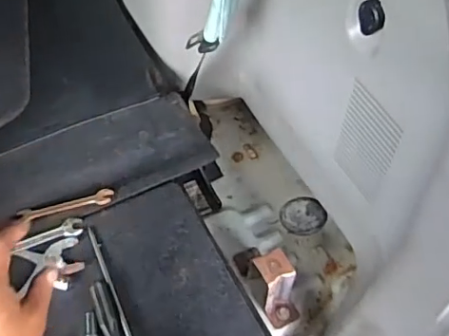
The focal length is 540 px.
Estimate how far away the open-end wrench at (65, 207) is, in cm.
74.6
